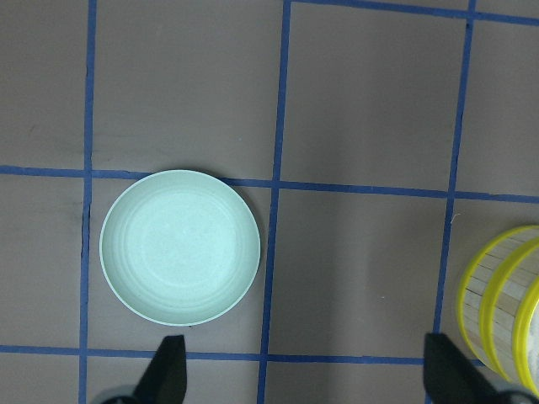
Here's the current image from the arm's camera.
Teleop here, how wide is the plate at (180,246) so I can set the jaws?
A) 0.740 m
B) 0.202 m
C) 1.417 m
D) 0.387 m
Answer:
B
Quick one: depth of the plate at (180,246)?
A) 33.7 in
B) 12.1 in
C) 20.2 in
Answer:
C
